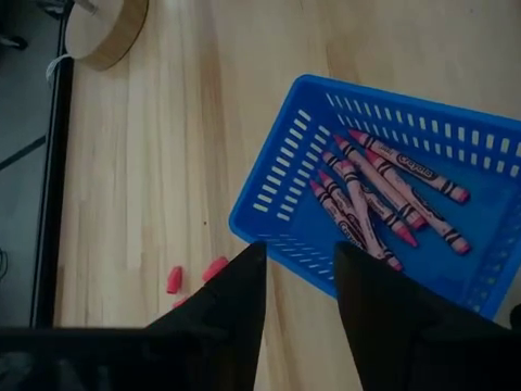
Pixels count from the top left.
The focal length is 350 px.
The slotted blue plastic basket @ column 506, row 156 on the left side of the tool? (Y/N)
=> N
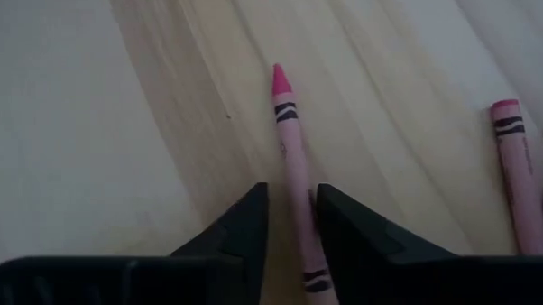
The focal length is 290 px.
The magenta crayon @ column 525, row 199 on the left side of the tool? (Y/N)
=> N
